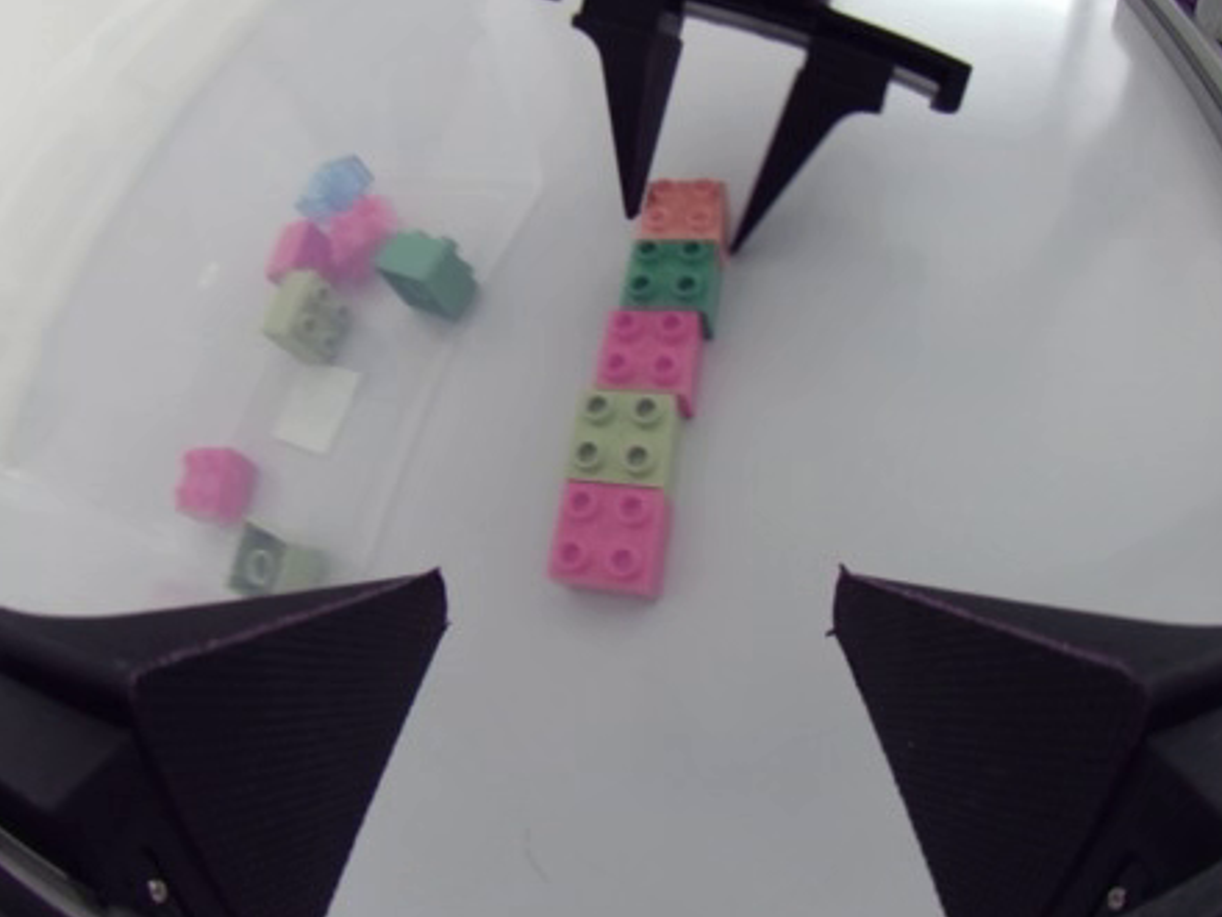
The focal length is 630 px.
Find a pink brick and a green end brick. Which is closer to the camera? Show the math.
Pink brick: pixel (612, 537), depth ≈ 18.7 cm
Green end brick: pixel (673, 265), depth ≈ 22.5 cm
Comparison: 18.7 < 22.5
Closer: pink brick
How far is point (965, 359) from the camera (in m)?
0.204
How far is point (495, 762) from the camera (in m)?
0.184
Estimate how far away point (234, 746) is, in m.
0.047
